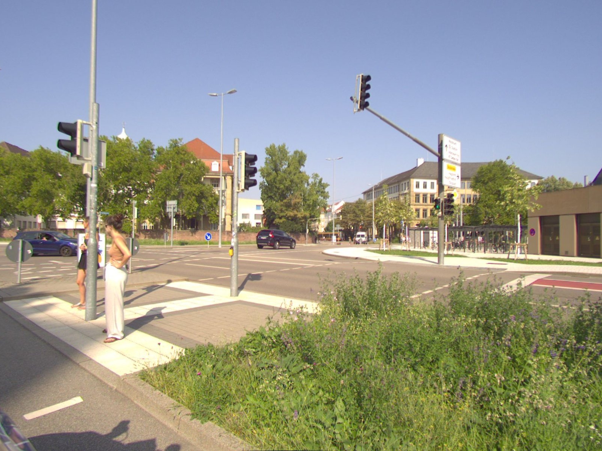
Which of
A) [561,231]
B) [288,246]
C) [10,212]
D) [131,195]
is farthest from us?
[131,195]

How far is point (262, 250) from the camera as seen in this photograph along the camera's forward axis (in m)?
30.7

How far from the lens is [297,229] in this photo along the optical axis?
7975 centimetres

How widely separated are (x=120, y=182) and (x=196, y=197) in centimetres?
1347

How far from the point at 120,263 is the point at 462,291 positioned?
7.82 metres

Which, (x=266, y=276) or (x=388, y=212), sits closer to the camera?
(x=266, y=276)

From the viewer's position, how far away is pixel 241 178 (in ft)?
26.6

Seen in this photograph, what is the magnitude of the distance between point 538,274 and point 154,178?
6831cm

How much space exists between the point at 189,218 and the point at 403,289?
61.7 m

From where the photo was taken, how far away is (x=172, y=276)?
1123 cm

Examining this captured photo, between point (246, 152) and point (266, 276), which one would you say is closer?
point (246, 152)

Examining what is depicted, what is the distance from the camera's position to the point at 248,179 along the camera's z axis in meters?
8.12

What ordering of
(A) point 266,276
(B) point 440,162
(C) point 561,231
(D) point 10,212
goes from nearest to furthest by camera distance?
(A) point 266,276 → (B) point 440,162 → (C) point 561,231 → (D) point 10,212

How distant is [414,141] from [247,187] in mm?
10123

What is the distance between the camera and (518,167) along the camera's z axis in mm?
21691

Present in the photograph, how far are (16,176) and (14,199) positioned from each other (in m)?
4.03

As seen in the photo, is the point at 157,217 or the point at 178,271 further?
the point at 157,217

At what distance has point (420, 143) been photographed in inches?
642

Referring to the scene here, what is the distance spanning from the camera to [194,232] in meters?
70.5

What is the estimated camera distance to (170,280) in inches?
411

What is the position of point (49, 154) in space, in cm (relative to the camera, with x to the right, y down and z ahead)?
(-4428, -1212, 6457)

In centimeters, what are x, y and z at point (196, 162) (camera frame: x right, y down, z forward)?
(-1957, -1151, 6940)

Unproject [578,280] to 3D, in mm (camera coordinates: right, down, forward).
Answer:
(8642, 1663, 12024)
